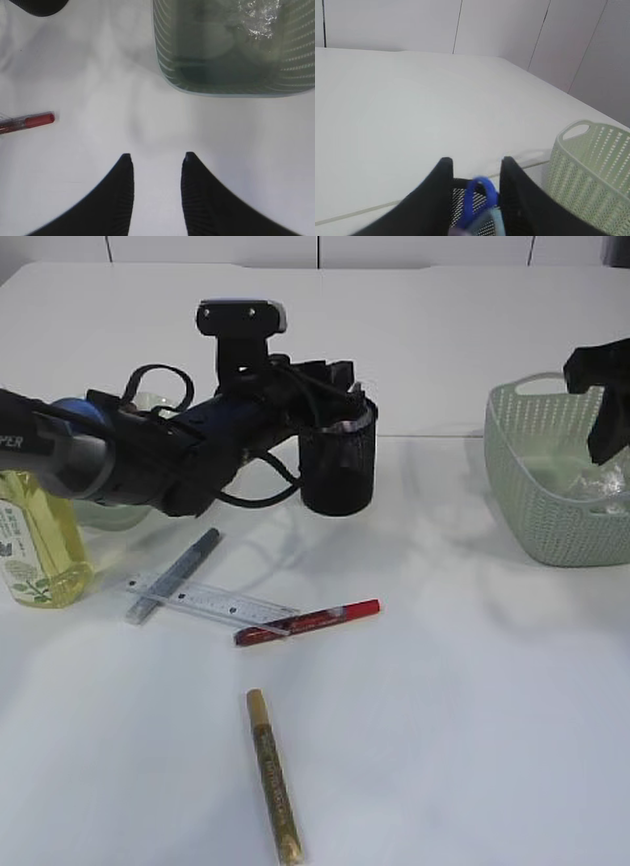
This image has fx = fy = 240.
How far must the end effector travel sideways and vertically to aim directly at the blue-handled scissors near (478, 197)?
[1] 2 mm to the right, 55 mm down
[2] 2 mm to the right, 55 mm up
[1] 2 mm to the right, 55 mm down
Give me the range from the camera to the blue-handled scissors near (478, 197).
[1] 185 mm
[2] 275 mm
[1] 185 mm
